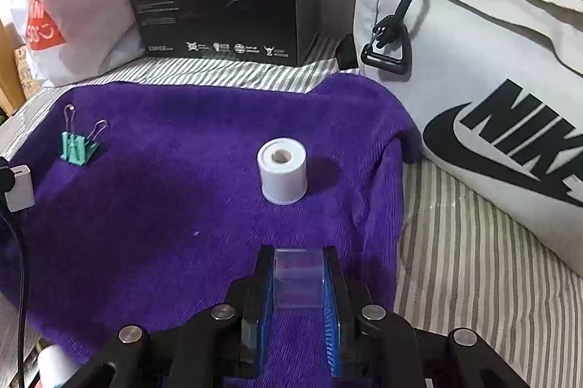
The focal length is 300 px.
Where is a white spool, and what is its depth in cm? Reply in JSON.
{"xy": [282, 171], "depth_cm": 17.3}
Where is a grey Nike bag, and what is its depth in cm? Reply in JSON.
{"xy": [527, 90], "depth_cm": 12.4}
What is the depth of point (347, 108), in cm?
20.1
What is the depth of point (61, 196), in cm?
20.2
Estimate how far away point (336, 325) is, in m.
0.074
